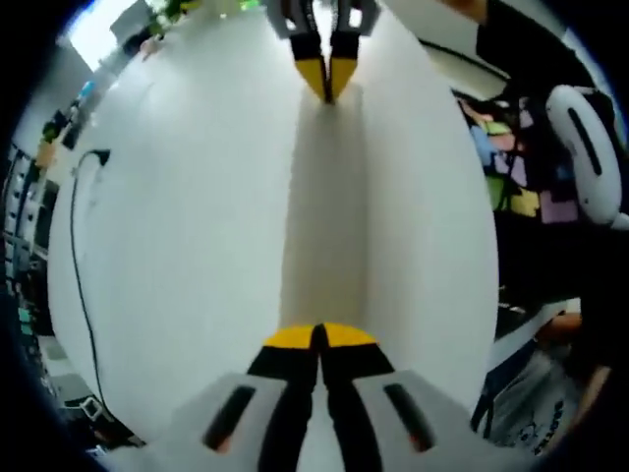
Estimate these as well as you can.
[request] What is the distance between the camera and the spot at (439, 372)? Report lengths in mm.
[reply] 130 mm
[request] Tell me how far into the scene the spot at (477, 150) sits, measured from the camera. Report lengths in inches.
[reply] 6.8 in
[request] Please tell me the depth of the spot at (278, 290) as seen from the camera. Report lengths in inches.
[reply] 6.0 in
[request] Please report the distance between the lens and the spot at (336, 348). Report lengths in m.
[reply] 0.076 m
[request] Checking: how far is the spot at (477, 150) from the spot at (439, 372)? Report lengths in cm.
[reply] 23.5 cm
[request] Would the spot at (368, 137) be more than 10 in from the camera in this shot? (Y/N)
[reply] N
